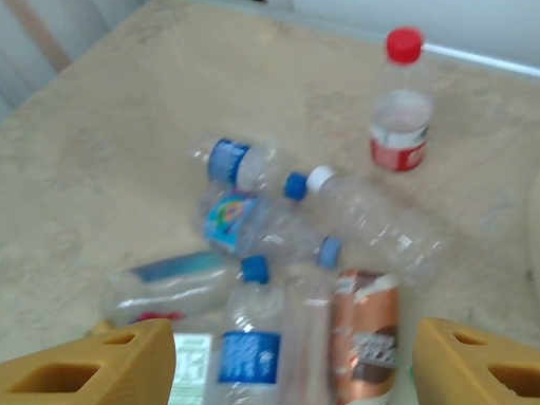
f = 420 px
Could you estimate how far the brown-labelled bottle at (362, 343) is from the camera? I need it in inches.
Around 13.2 in.
From this vantage point, how far off is pixel (164, 208)? I need it in inches.
Around 20.7 in.
Next: pixel (23, 21) or pixel (97, 363), which is closer to the camera?
Pixel (97, 363).
